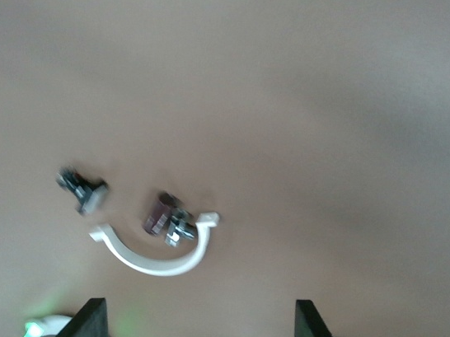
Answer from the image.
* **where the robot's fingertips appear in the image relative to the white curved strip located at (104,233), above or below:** below
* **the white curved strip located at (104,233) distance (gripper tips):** 36.5 cm
